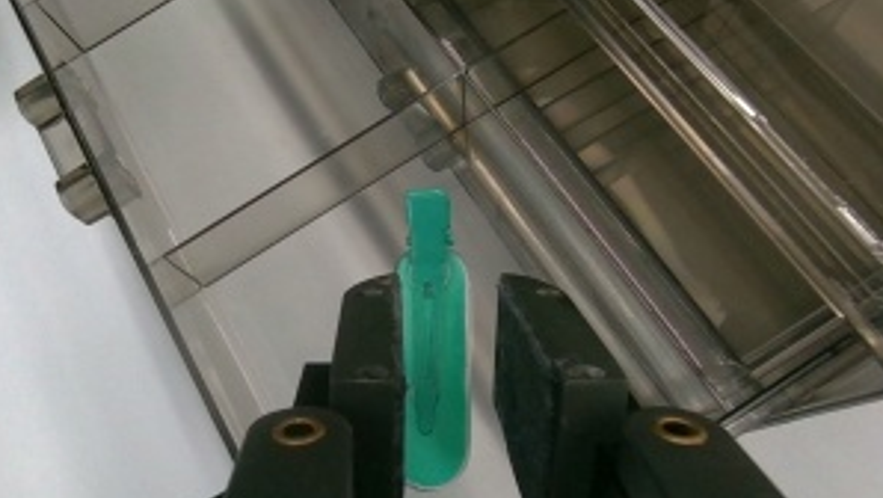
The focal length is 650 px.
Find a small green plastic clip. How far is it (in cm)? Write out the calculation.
Location: (434, 268)
Edge pixels: (428, 190), (441, 483)
Apparent size = √((441 − 428)² + (483 − 190)²) = 293 px
Actual size ≈ 4.3 cm
Depth = focal length × actual size / apparent size = 650 × 4.3 / 293 = 9.5 cm
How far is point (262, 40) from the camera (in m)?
0.235
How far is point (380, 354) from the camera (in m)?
0.081
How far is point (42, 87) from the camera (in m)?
0.128
